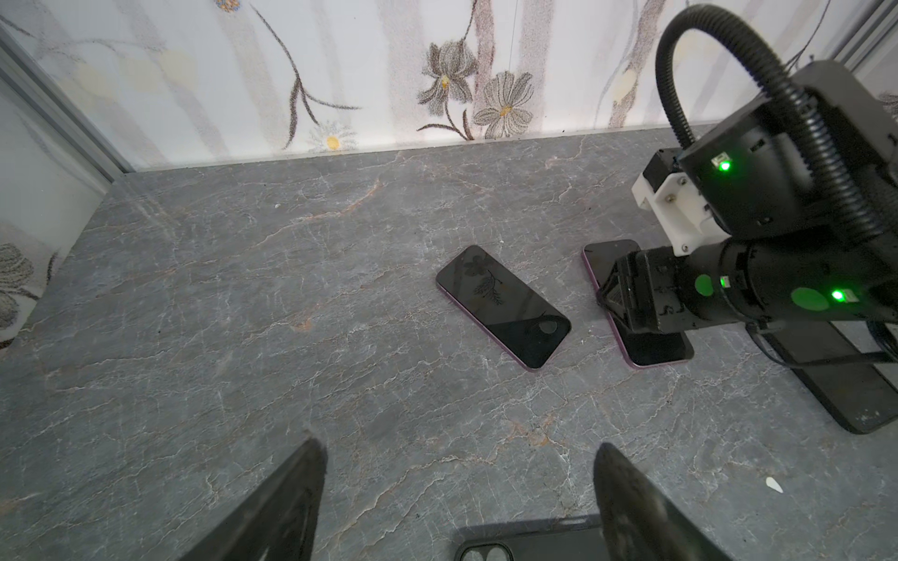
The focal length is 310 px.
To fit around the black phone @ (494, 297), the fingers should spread 7 centimetres.
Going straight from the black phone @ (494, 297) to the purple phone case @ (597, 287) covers 12 centimetres.
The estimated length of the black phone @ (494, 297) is 14 centimetres.
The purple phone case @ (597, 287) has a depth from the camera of 36 centimetres.
